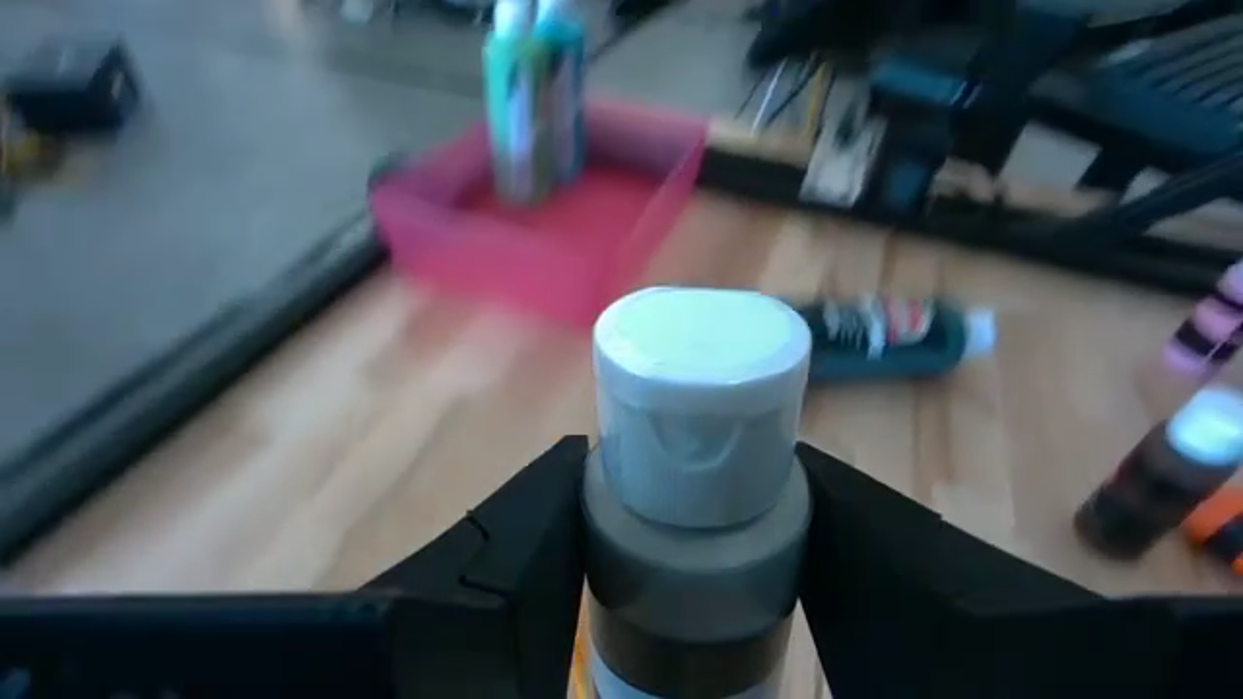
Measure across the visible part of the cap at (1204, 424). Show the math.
Real size ≈ 3.3 cm
Opposite edges: (1204, 389), (1204, 465)
Apparent size = 465 − 389 = 76 px
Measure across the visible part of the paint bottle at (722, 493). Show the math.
Real size ≈ 3.2 cm
Opposite edges: (583, 493), (808, 493)
Apparent size = 808 − 583 = 225 px
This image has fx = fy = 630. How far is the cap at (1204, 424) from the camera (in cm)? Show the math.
Depth = focal length × real size / apparent size = 630 × 3.3 / 76 = 27.4 cm
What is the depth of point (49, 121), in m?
2.336
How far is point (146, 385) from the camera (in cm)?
35.9
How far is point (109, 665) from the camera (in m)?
0.036
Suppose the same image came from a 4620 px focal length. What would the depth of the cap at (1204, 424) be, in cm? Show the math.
Depth = focal length × real size / apparent size = 4620 × 3.3 / 76 = 200.6 cm
